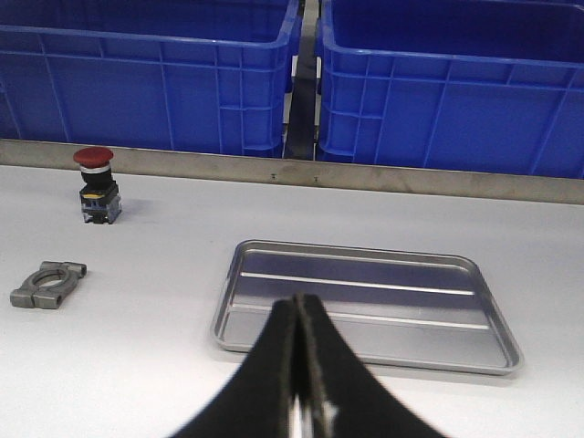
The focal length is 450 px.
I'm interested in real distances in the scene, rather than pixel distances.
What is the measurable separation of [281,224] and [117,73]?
0.26 meters

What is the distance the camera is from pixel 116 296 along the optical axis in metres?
0.38

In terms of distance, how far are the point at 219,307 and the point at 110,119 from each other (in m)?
0.31

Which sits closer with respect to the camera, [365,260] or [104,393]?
[104,393]

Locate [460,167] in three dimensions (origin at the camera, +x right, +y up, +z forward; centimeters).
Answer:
(20.3, 5.2, 55.3)

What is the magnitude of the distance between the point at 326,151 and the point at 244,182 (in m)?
0.11

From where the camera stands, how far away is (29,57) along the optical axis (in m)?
0.51

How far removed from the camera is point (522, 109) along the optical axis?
503mm

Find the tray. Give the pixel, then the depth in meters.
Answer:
(365, 305), 0.382 meters

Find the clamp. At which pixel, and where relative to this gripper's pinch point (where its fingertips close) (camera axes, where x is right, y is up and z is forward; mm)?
[47,284], offset (-213, -32, 269)

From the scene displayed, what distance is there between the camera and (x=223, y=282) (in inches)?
15.84

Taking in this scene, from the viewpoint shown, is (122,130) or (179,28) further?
(179,28)

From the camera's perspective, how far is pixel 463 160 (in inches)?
21.56

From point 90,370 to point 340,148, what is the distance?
14.36 inches

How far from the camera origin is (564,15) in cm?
68.4

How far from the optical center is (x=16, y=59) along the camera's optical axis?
511 mm

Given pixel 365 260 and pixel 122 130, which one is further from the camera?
pixel 122 130

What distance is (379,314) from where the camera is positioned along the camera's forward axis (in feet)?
1.22

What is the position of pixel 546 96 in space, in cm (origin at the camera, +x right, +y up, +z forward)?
(27.3, 12.3, 49.2)
